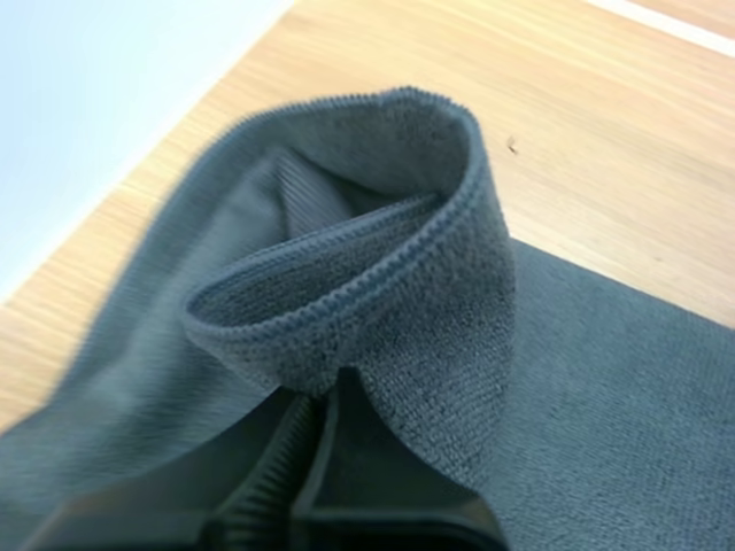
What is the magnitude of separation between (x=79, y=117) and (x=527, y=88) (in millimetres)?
224

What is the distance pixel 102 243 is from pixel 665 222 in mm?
251

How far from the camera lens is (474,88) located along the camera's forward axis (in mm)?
231

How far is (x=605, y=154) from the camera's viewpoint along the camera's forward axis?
218 millimetres

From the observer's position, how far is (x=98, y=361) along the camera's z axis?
16.4 cm

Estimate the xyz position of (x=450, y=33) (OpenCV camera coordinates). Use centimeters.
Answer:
(4.2, -13.2, 24.5)

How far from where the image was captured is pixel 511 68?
0.24 meters

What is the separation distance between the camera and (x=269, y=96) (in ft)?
0.73

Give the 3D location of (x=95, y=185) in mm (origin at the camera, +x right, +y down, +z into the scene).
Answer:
(-125, -39, 197)

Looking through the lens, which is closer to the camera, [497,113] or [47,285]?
[47,285]

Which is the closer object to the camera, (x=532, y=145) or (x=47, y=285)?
(x=47, y=285)

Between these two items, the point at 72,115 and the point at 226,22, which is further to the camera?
the point at 226,22

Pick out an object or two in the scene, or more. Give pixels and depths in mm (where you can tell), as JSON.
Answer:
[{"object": "towel", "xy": [609, 392]}, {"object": "table", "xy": [597, 115], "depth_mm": 227}]

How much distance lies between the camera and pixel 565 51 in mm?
244

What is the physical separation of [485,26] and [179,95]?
0.17 metres

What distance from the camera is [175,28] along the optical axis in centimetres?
23.5

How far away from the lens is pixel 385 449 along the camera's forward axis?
76mm

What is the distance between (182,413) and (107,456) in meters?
0.03
